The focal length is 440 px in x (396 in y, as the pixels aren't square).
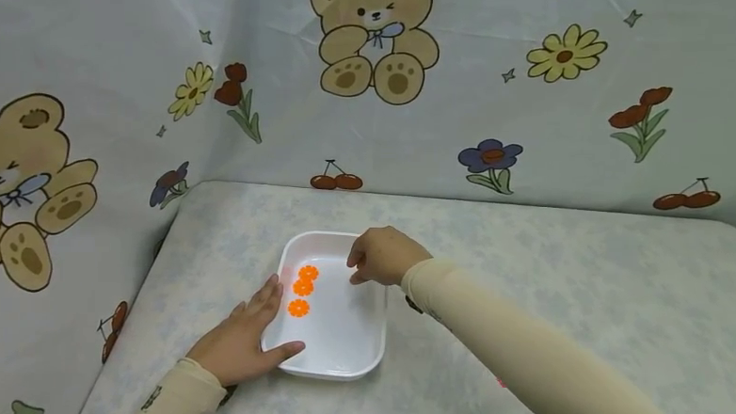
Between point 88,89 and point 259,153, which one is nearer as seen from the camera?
point 88,89

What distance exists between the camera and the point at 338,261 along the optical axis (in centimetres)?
73.3

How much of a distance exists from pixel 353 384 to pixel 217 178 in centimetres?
50.4

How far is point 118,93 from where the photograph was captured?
427 mm

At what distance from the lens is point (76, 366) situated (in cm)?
52.0

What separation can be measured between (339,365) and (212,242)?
33.8 cm

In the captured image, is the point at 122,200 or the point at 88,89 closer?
the point at 88,89

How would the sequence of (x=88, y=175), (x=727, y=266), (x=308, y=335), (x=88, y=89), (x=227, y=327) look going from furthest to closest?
1. (x=727, y=266)
2. (x=308, y=335)
3. (x=227, y=327)
4. (x=88, y=175)
5. (x=88, y=89)

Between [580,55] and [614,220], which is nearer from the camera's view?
[580,55]

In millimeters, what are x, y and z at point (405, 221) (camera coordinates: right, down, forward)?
(65, 29, 805)

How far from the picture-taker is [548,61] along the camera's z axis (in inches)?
23.53

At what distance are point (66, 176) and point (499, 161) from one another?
2.046 ft

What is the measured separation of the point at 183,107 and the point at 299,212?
322 millimetres

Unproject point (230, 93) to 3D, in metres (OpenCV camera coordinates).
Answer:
(-0.223, -0.203, 0.710)

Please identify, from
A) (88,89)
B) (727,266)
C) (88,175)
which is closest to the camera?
(88,89)

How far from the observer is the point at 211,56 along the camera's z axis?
0.563m

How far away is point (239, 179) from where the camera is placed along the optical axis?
84.7 centimetres

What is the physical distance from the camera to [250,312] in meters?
0.571

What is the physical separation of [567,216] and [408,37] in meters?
0.464

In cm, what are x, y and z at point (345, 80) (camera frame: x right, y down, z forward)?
(-3.6, -20.8, 67.1)

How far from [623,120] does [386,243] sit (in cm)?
42.7

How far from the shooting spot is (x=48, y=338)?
450 mm

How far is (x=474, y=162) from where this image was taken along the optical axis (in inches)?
30.00
